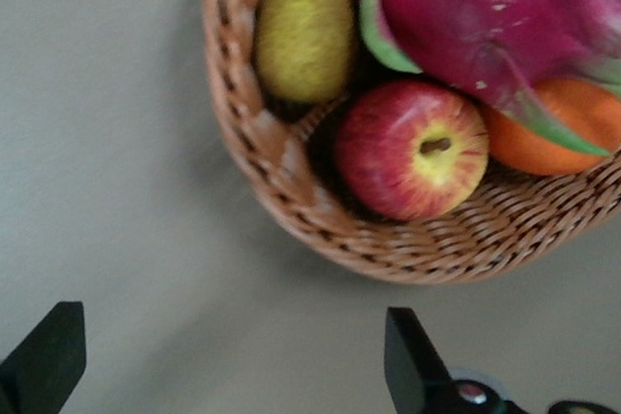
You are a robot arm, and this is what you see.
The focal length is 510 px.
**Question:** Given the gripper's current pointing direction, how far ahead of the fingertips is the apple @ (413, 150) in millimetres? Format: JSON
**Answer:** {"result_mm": 77}

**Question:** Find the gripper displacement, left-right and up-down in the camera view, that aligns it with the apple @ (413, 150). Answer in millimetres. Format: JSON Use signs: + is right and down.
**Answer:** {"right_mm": 77, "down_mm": -52}

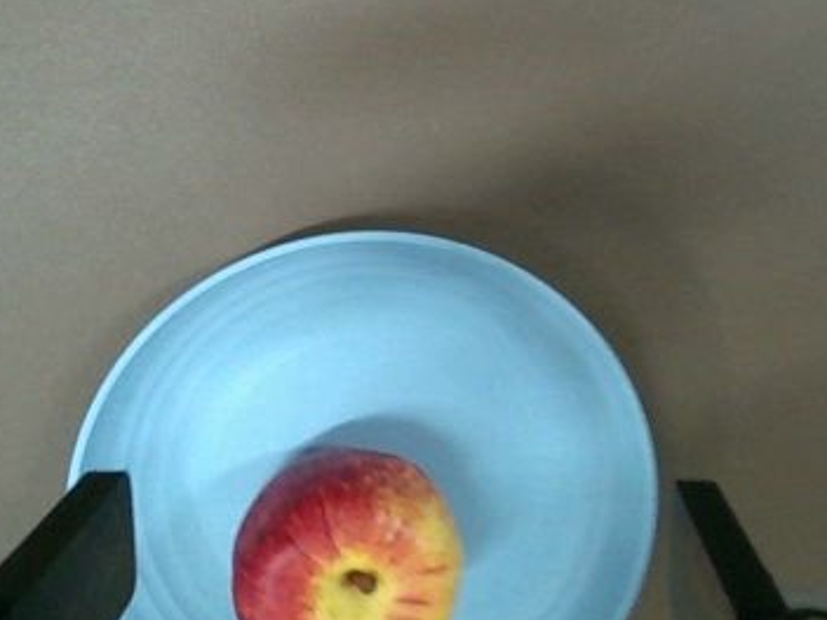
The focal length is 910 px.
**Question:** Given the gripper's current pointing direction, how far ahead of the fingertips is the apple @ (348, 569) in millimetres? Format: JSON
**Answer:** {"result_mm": 104}

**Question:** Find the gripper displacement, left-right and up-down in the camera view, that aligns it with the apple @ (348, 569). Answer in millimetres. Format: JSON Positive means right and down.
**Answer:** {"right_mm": -24, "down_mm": 62}

